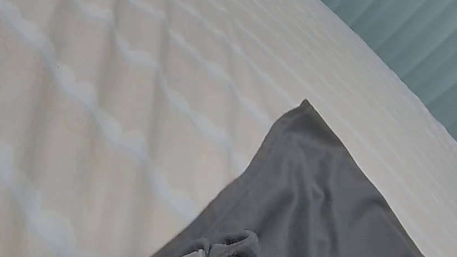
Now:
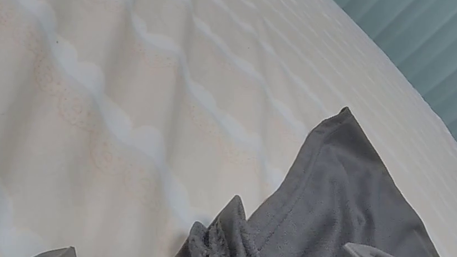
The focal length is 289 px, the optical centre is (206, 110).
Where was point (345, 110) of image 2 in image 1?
[305, 102]
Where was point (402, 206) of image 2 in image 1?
[362, 183]
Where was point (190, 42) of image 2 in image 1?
[166, 54]
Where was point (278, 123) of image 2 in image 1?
[244, 117]
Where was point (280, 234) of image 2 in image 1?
[243, 207]
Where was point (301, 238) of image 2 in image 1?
[261, 210]
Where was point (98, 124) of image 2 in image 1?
[97, 131]
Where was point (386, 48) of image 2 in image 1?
[365, 33]
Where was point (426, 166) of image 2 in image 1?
[397, 146]
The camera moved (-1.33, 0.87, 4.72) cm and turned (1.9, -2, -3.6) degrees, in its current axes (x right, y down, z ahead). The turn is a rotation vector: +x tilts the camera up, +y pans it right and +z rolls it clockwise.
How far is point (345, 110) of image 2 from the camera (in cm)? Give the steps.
In image 1: (305, 102)
Lens distortion: too large to triangulate
Estimated depth ~ 26.3 cm
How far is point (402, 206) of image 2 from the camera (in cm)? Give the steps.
In image 1: (362, 183)
Lens distortion: too large to triangulate
Estimated depth ~ 26.0 cm
